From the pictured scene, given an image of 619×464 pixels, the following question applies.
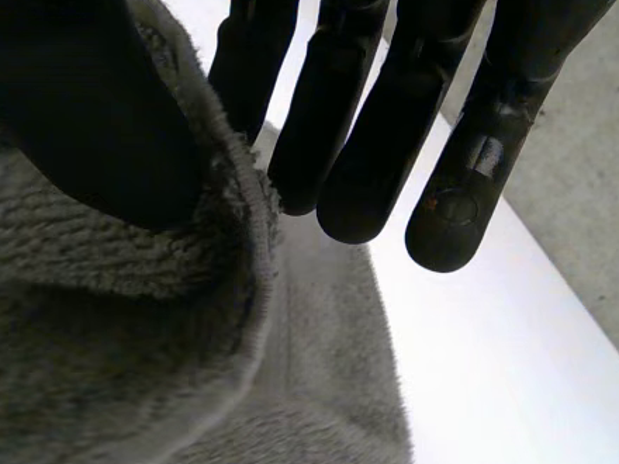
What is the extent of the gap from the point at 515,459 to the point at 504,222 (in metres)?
0.288

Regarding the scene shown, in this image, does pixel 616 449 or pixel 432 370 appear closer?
pixel 432 370

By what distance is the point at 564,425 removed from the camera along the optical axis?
1.231 feet

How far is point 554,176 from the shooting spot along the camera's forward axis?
572 mm

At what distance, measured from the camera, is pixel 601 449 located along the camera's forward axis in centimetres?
39.6

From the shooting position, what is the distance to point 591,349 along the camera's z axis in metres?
0.514

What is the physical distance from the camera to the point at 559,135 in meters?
0.563

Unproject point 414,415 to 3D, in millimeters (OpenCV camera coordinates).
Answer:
(50, 88, 265)

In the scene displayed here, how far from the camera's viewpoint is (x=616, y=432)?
437 millimetres

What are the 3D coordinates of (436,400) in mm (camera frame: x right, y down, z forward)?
(65, 86, 285)

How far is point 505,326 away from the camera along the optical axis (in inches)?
15.74

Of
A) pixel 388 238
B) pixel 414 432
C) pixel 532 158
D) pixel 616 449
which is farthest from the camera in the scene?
pixel 532 158

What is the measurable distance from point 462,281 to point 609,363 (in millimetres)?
239

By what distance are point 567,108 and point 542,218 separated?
0.362 ft

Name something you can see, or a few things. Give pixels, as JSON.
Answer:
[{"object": "towel", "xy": [38, 388]}]

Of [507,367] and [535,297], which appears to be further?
[535,297]

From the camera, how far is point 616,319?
0.570 metres

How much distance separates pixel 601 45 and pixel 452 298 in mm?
323
